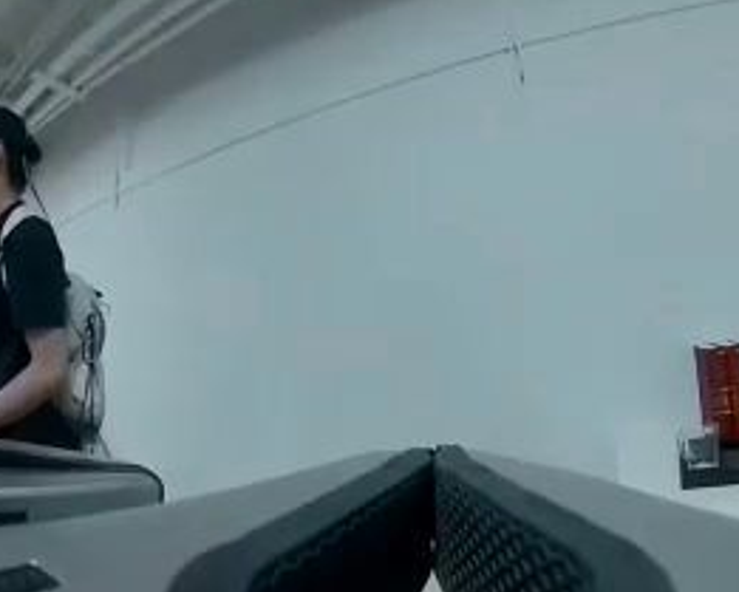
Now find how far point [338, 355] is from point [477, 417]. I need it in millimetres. 555 mm
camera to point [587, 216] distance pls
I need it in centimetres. 118.3 cm
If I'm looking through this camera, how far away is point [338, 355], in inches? 63.1 in
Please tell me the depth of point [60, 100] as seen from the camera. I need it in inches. 90.5 in
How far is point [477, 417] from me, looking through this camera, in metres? 1.333 m
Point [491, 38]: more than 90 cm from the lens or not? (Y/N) Y
